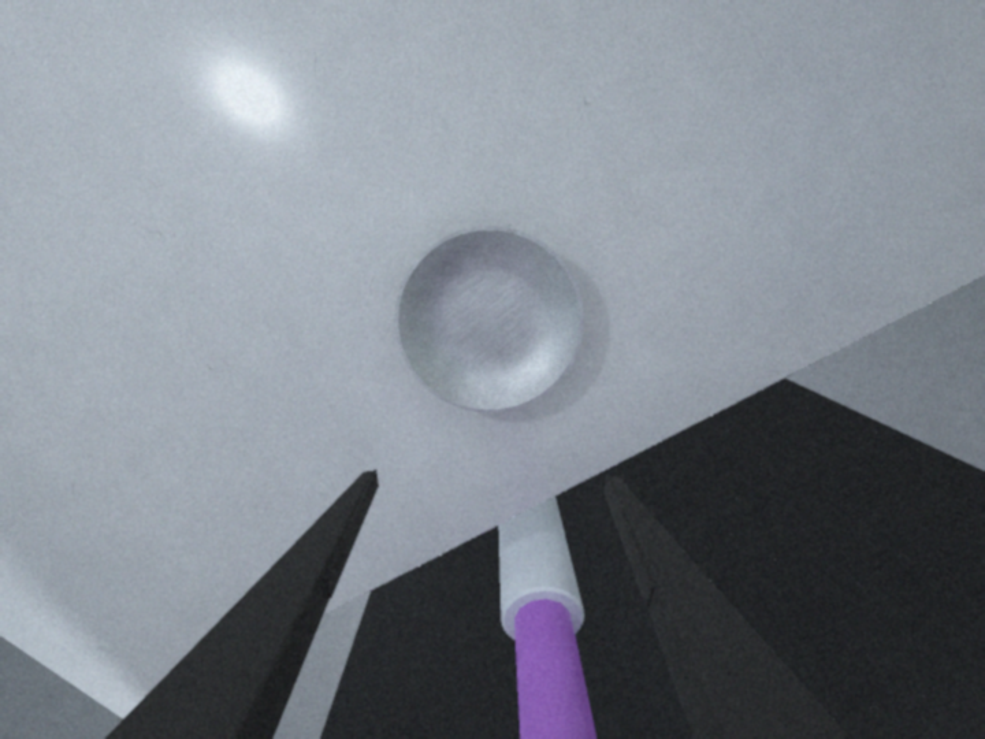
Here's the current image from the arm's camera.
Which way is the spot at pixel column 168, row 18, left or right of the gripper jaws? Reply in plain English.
left
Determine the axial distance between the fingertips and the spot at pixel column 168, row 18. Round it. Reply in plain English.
Close to 23 centimeters.
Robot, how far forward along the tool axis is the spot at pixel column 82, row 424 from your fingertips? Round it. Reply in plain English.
That'd be 20 centimeters.
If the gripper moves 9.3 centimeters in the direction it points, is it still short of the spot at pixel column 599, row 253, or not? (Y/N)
Y.
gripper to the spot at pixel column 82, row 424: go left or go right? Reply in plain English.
My answer: left.
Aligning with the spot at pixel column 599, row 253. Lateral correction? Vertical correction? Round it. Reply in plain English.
Roughly 8 centimeters right and 5 centimeters up.
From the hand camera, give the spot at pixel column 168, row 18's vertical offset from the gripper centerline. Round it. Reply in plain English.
About 20 centimeters up.
